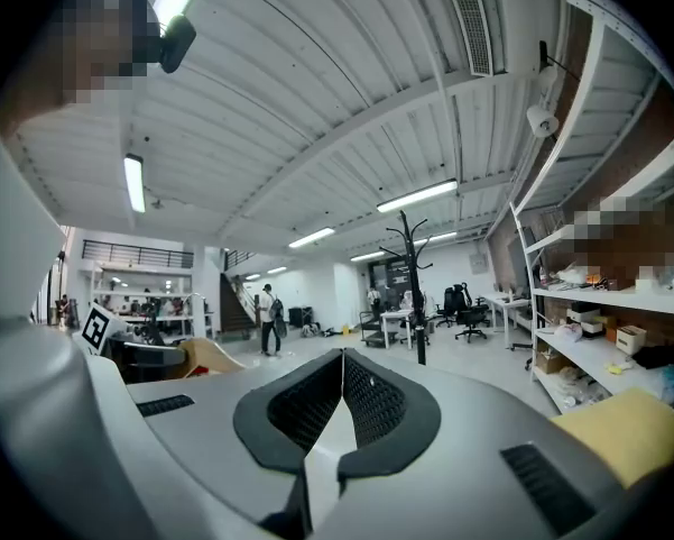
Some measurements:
Input: What is the distance between the camera and point (464, 206)? Give it in cm. Just the number.
Output: 312
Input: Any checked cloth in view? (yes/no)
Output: No
Input: What is the depth value of point (421, 258)? Give it in cm. Just the number.
Output: 552
